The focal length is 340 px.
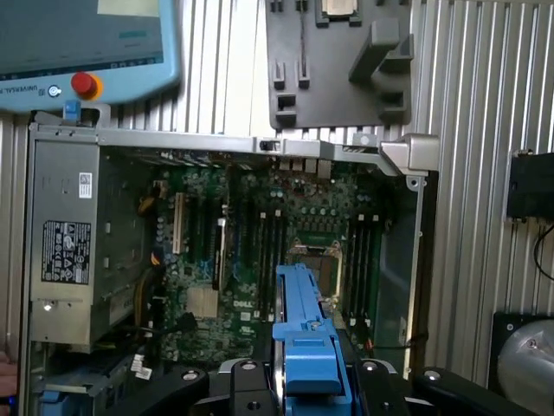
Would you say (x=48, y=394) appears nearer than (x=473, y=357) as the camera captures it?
Yes

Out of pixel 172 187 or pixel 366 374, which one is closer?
pixel 366 374

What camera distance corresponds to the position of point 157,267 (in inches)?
17.04

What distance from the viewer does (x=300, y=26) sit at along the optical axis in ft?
1.60

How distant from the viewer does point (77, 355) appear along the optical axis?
0.42 m

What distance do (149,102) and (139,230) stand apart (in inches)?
7.65

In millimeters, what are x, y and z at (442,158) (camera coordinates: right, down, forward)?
(246, -79, 500)

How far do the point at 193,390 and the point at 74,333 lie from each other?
0.33 m

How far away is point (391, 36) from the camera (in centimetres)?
35.5

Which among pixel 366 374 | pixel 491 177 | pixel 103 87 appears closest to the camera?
pixel 366 374

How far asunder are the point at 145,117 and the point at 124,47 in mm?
97

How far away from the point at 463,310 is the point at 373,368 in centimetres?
49.5

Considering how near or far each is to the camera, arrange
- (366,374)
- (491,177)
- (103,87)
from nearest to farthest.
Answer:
(366,374) < (103,87) < (491,177)

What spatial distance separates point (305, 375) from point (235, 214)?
15.86 inches

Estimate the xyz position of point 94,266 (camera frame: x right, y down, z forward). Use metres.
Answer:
(-0.188, 0.056, 0.351)

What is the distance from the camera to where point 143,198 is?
0.45 metres

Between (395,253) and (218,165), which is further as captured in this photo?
(218,165)

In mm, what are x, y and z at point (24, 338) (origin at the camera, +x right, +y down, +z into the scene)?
(-262, 131, 350)

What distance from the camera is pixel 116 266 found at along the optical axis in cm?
39.7

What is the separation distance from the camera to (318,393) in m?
0.09

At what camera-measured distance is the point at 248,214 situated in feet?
1.60

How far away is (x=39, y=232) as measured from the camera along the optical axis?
34.9 cm

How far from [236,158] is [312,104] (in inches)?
7.12
